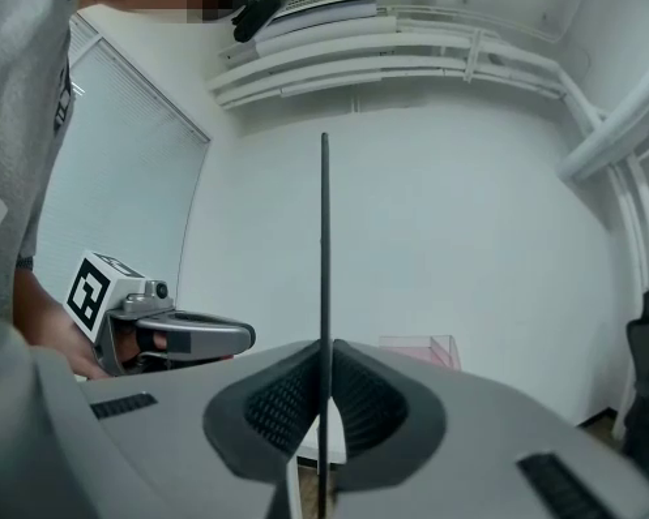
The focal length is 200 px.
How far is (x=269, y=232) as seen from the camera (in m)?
1.253

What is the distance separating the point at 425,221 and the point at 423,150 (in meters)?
0.468

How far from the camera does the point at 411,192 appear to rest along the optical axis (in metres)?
1.049

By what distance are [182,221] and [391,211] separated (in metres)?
1.325

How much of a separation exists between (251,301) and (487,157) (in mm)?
1784

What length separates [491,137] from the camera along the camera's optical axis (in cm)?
92.9

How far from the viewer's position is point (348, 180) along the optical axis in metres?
1.161

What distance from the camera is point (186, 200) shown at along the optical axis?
1138mm

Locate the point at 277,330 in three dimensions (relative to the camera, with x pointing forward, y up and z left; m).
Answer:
(1.156, -0.434, 0.284)

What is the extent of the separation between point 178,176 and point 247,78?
0.907 meters

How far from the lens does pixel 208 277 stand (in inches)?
51.58

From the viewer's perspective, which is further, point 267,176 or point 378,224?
point 267,176

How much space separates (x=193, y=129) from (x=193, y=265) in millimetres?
957

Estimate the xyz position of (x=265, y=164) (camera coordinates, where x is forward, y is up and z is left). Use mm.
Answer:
(1354, 706, 445)

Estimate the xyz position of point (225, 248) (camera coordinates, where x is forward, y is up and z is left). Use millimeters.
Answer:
(1322, 73, 706)

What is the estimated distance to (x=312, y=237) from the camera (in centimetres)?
117.1

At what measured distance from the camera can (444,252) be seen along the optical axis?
982 mm

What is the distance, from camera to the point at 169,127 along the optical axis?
897 millimetres

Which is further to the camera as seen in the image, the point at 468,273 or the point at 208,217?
the point at 208,217

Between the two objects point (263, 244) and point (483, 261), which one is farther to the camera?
point (263, 244)

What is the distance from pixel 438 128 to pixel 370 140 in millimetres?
469
